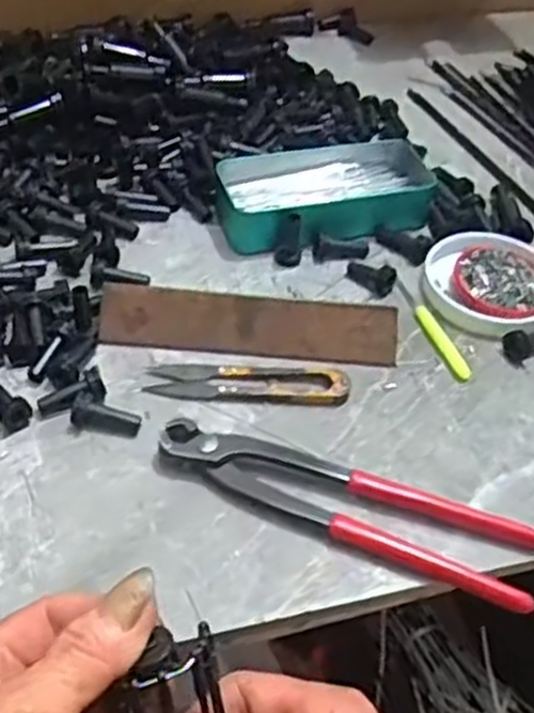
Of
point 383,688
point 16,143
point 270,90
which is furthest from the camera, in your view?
point 383,688

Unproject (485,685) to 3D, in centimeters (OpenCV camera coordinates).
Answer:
(28.6, 43.1, 110.6)

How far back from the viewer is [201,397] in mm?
480

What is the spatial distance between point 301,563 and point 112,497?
104 millimetres

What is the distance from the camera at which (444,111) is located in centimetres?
75.4

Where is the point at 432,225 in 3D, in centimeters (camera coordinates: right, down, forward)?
(12.3, -9.8, 61.7)

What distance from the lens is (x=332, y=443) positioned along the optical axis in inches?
18.35

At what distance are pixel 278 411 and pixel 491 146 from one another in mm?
366

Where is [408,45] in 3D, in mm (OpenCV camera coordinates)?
(158, -346, 914)

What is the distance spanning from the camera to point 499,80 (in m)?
0.788

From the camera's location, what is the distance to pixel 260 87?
70.8 centimetres

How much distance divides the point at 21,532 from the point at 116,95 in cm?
39.7

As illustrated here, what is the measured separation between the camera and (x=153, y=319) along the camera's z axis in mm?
503

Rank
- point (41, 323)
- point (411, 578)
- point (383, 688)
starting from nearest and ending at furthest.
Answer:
point (411, 578) < point (41, 323) < point (383, 688)

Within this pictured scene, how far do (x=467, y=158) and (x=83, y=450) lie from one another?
423 millimetres

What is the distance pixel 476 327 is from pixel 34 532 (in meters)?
0.299

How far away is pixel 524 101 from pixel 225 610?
0.569m

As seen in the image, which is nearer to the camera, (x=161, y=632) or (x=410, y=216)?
(x=161, y=632)

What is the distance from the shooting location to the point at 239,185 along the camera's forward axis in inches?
24.23

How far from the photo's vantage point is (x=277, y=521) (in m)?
0.424

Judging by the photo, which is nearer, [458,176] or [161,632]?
[161,632]

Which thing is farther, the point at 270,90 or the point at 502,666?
the point at 502,666

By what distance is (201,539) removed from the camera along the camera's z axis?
417 millimetres
